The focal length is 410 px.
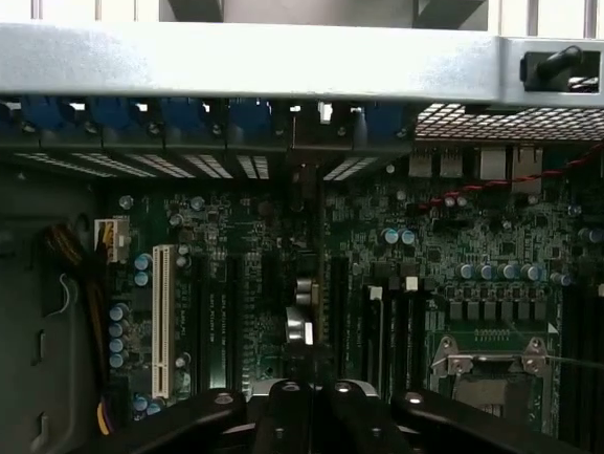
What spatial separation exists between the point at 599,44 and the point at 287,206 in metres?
0.17

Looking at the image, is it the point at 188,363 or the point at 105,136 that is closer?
the point at 105,136

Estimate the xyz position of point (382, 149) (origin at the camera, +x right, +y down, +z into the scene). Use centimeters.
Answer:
(2.7, -2.6, 14.0)

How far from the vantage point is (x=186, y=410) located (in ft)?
0.31

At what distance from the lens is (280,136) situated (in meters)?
0.14

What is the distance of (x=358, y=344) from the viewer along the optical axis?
24.8cm

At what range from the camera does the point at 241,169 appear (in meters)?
0.19

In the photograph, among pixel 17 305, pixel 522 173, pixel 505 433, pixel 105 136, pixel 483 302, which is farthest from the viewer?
pixel 483 302

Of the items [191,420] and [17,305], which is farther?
[17,305]

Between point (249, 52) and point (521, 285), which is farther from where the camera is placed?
point (521, 285)

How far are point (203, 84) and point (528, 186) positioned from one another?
19.5 centimetres

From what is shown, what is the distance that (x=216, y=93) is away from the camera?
0.10 m

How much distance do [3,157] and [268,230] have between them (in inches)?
5.36

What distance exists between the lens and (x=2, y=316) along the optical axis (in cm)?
15.6

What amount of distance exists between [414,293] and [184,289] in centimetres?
13.5

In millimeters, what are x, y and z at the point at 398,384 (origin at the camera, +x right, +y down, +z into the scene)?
(58, 95, 250)

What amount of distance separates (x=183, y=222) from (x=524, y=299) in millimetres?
212

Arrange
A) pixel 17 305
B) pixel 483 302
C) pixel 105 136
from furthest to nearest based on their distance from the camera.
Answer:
1. pixel 483 302
2. pixel 17 305
3. pixel 105 136

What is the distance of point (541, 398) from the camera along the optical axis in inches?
10.10

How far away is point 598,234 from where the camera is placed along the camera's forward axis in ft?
0.84

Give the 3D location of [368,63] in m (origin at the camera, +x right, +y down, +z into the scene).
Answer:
(0.016, -0.038, 0.096)

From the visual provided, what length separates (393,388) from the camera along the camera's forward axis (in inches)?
9.81

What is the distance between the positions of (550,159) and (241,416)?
9.29 inches
